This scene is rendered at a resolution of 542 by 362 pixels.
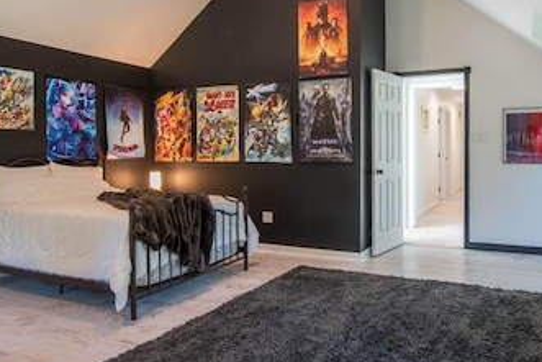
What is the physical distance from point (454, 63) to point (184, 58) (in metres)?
3.38

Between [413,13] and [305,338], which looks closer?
[305,338]

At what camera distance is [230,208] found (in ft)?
14.6

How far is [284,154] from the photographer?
17.3 ft

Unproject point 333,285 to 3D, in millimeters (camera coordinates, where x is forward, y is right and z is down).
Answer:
(3979, 561, 901)

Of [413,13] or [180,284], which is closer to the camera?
[180,284]

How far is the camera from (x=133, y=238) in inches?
133

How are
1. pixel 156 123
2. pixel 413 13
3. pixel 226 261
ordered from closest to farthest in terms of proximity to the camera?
pixel 226 261 < pixel 413 13 < pixel 156 123

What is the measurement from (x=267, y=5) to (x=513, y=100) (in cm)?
303

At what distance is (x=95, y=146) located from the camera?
5653 mm

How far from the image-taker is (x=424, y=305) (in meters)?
3.41

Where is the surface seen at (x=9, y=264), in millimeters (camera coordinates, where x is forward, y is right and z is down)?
(4189, -2160, 682)

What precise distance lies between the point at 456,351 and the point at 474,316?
592 mm

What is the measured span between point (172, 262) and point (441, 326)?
2.10 metres

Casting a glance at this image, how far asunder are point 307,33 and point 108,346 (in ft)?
11.8

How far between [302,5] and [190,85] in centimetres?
180

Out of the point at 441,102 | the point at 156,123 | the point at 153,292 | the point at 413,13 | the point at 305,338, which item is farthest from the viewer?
the point at 441,102

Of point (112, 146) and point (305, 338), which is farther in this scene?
point (112, 146)

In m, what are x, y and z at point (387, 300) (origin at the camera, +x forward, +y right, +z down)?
(3.56, 0.93, 0.93)

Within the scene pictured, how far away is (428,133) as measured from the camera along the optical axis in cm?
795

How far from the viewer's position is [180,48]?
5984mm

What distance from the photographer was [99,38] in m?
5.36

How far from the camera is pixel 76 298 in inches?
160
